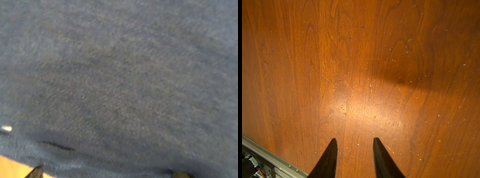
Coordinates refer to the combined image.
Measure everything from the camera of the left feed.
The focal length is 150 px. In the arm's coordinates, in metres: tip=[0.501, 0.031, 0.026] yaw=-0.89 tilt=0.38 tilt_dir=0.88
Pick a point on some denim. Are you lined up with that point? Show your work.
Denim: at (107, 42)
Where the gripper would land: (107, 171)
Gap right in the picture ≈ -0.001 m
Gap up in the picture ≈ 0.075 m
Picture right, in the arm's axes = (cos(yaw), sin(yaw)) = (cos(-0.89), sin(-0.89)) = (0.629, -0.777)
Picture up, in the arm's axes = (-sin(yaw), cos(yaw)) = (0.777, 0.629)
Move = gap right × picture right + gap up × picture up = -0.001 × (0.629, -0.777) + 0.075 × (0.777, 0.629) = (0.058, 0.048) m
Goal = tip + move = (0.501, 0.031) + (0.058, 0.048) = (0.559, 0.079) m
Distance to move = √(0.058² + 0.048²) = 0.075 m
Lined up (within 0.02 m)? 0.075 ≥ 0.02, so no
